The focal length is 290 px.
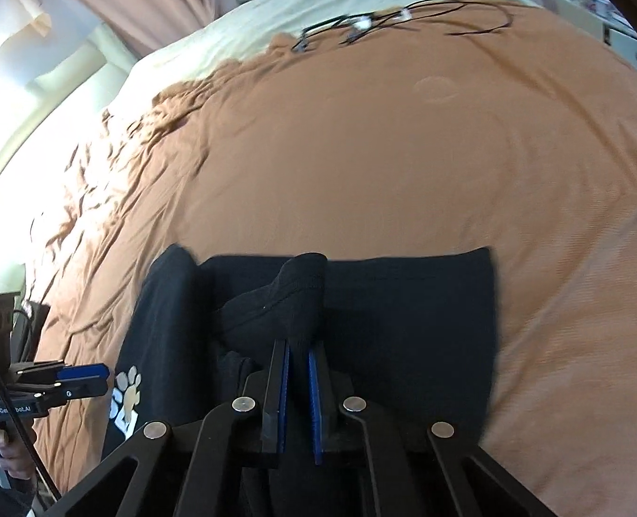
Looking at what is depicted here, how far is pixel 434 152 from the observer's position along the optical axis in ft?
0.824

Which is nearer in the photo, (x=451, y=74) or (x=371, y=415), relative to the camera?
(x=371, y=415)

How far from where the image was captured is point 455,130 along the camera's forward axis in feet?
0.828

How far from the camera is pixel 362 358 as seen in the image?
0.553ft

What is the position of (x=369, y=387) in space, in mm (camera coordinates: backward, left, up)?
(-158, -30, -74)

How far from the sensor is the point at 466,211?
0.683 feet

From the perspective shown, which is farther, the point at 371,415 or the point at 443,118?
the point at 443,118

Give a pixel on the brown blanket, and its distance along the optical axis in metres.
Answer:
(395, 145), 0.277 metres

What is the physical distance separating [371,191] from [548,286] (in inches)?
6.69

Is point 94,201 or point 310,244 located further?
point 94,201

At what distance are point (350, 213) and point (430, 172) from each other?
0.082m

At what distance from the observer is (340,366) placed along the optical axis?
0.170m

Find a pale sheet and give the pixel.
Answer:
(254, 20)

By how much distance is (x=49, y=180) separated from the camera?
27.60 inches

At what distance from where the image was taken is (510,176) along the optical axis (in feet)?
0.666

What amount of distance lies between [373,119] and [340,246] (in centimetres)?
17.0

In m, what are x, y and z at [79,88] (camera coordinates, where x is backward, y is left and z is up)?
(-0.797, 1.002, 0.766)

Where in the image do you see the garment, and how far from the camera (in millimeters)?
(418, 314), 174 millimeters

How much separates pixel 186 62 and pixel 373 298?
109.1 centimetres

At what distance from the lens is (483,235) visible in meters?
0.192
